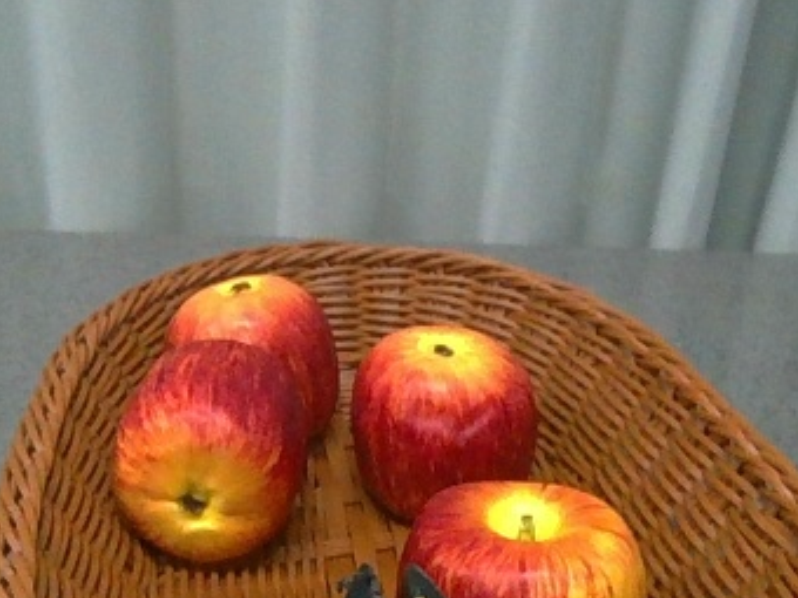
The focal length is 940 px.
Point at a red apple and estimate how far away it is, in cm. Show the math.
Position in the image: (440, 404)
Endpoints: (354, 443), (528, 379)
Apparent span = √((528 − 354)² + (443 − 379)²) = 185 px
Real span ≈ 6.6 cm
Distance from the camera = focal length × real span / apparent span = 940 × 6.6 / 185 = 33.5 cm
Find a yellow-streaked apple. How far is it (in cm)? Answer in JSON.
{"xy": [538, 568], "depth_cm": 22.6}
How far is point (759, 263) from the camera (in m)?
0.633
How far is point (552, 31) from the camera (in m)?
0.600
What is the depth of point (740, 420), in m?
0.312
